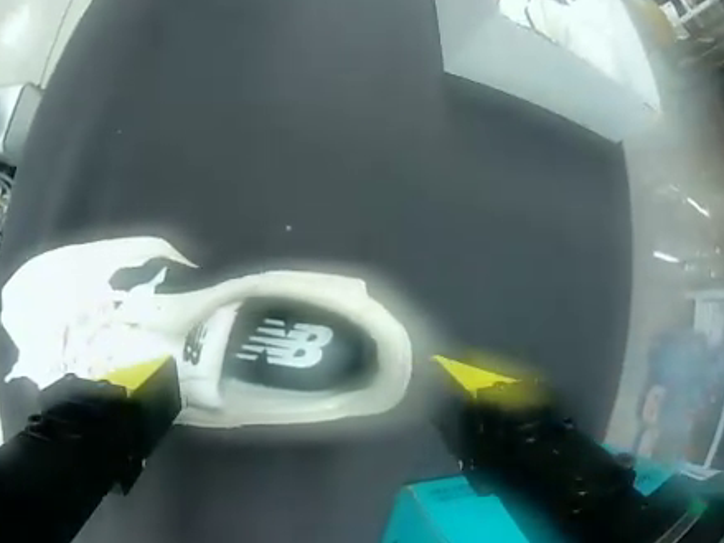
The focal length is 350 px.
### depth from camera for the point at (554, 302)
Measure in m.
0.319 meters

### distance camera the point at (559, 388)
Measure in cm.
32.3 centimeters

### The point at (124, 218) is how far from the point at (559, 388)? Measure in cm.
44.7 centimeters

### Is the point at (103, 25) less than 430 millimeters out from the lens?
Yep

